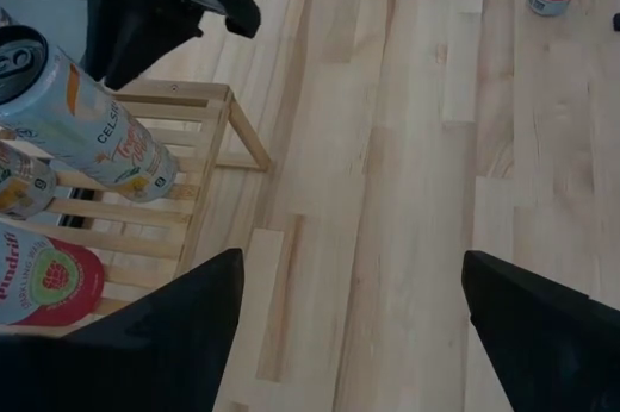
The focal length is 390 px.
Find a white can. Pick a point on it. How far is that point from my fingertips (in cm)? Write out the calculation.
Where the fingertips would meet: at (361, 272), depth ~ 11.0 cm
White can: at (22, 279), depth ~ 24.7 cm
Forward = object depth - fingertip depth = 24.7 - 11.0 = 13.7 cm
Right of the fingertips ~ -20.7 cm
Down from the fingertips ~ 2.9 cm
Distance = sqrt(forward**2 + right**2 + down**2) = sqrt(13.7**2 + (-20.7)**2 + 2.9**2) = 25.0 cm
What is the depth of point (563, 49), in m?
0.542
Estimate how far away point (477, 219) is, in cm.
47.8
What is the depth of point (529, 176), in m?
0.487
